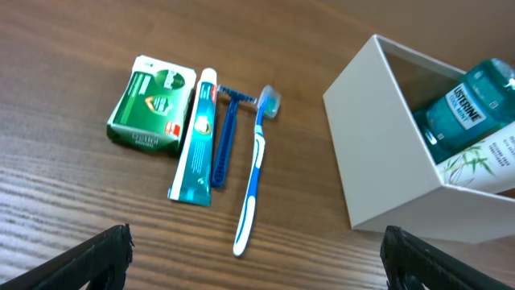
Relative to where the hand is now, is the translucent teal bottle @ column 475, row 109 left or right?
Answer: right
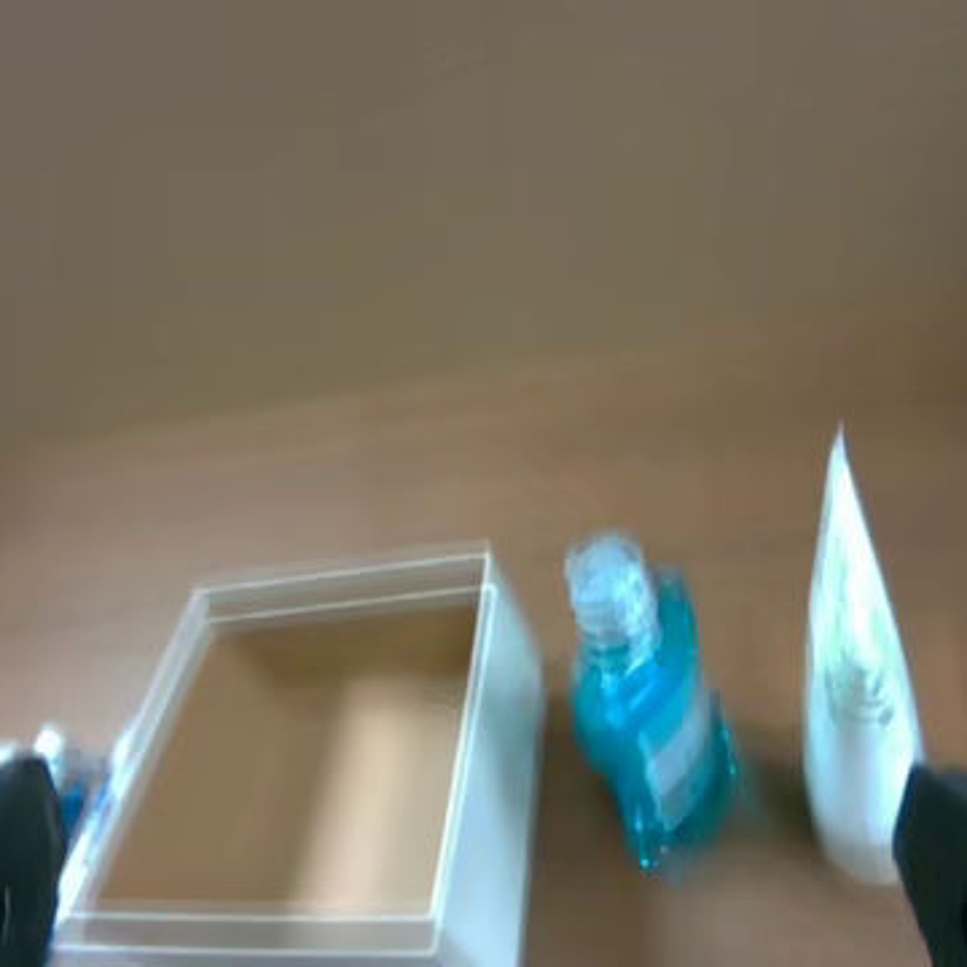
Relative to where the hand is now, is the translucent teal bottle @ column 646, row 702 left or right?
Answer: right
